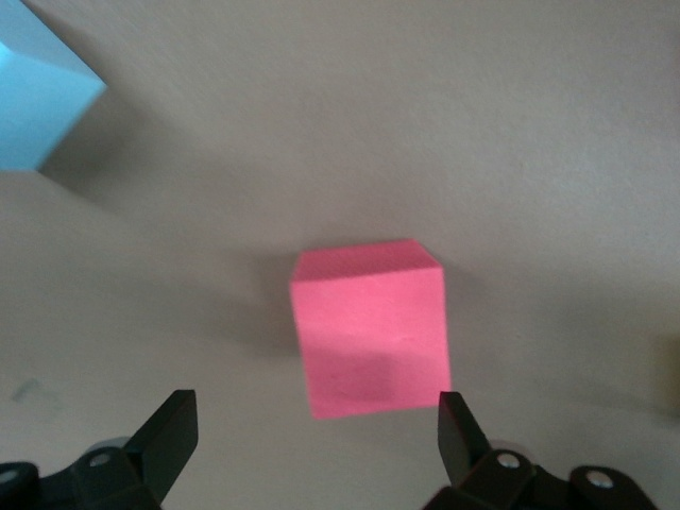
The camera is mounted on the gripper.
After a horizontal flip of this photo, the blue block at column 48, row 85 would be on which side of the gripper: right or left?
right
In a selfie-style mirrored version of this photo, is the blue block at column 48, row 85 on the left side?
no
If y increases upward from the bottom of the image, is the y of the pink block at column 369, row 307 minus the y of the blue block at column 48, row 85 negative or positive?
negative
